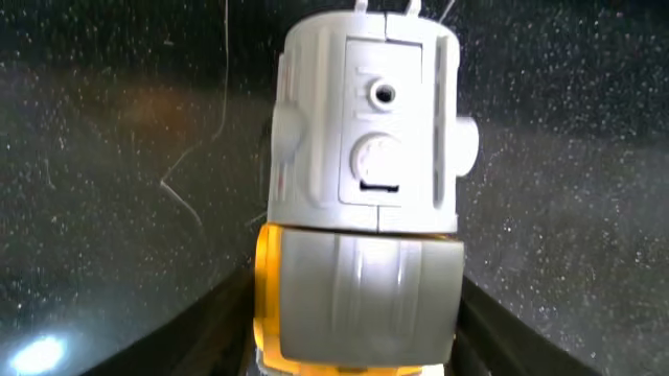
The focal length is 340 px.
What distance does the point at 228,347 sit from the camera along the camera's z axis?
0.065 m

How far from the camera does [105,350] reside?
0.416 ft

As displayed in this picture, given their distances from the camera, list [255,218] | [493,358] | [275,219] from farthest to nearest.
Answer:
[255,218]
[275,219]
[493,358]

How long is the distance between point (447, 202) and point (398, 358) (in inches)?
1.45

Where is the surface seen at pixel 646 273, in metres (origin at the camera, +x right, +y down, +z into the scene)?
(0.135, 0.036, 0.142)

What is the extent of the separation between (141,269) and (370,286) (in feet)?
0.333

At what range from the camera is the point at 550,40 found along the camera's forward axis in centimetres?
15.0

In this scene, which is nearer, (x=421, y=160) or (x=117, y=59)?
(x=421, y=160)

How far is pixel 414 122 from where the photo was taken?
0.256ft

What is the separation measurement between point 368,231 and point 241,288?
0.033 metres

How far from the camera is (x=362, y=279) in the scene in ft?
0.241

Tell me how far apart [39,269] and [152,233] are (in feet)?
0.143

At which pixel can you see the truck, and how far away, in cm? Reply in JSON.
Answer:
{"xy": [365, 136], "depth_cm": 7.7}

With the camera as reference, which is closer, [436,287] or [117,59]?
[436,287]

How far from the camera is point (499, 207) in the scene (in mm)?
141

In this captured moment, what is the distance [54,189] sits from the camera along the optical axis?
0.436ft

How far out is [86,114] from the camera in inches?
5.34

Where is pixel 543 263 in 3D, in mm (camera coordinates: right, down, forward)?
(90, 31, 140)
